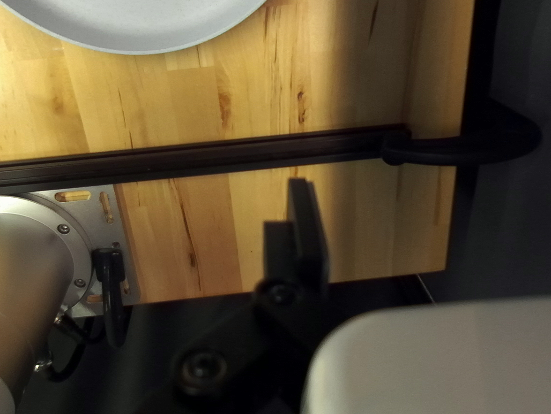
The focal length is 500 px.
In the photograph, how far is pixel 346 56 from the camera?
0.369 m

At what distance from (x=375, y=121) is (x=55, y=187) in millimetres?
257

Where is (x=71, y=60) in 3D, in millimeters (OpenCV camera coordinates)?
(-146, -105, 349)

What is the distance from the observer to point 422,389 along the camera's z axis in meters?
0.068

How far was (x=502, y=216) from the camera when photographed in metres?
0.491

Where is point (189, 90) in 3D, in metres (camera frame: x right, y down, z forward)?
(-0.065, -0.087, 0.369)

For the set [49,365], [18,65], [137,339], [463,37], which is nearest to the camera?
[18,65]

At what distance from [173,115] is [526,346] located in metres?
0.337

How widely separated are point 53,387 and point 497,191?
0.490 meters

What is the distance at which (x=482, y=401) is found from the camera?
0.065 m

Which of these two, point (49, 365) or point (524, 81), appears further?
point (49, 365)

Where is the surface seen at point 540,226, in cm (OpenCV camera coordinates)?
(23.2, 1.7, 44.9)

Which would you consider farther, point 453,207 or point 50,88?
point 453,207

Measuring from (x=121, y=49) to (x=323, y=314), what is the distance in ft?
0.938

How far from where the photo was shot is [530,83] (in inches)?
17.25

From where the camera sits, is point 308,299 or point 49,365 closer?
point 308,299

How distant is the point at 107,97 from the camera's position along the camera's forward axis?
1.197ft

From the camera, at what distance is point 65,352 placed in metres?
0.480

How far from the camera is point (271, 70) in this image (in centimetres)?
36.8

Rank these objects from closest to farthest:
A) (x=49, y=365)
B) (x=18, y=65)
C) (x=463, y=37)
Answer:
(x=18, y=65) → (x=463, y=37) → (x=49, y=365)

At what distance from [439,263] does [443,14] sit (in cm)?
22.2

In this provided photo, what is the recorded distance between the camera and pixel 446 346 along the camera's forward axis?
73 millimetres

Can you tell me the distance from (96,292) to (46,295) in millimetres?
95
